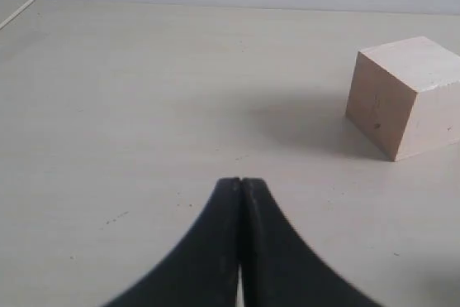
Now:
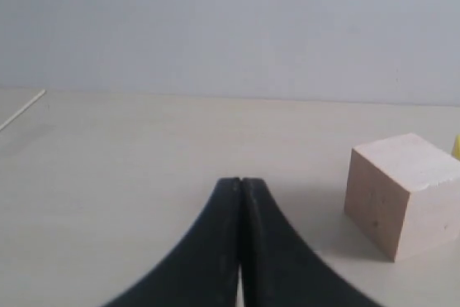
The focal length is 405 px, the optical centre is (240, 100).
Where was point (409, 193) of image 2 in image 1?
[416, 93]
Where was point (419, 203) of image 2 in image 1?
[425, 103]
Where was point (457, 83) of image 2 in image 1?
out of view
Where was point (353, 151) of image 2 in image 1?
[360, 53]
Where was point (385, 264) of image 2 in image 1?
[385, 163]
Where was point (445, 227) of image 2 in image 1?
[449, 128]
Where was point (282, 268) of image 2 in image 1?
on the gripper
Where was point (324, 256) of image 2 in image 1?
[325, 157]
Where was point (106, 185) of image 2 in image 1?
[104, 91]
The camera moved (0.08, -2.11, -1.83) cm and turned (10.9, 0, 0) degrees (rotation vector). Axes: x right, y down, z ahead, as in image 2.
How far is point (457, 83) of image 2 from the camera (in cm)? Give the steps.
Match in image 1: out of view, so can't triangulate
Estimated depth ≈ 68.1 cm
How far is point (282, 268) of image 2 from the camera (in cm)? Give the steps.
Match in image 1: it moves with the camera, so can't triangulate
Estimated depth ≈ 7.2 cm
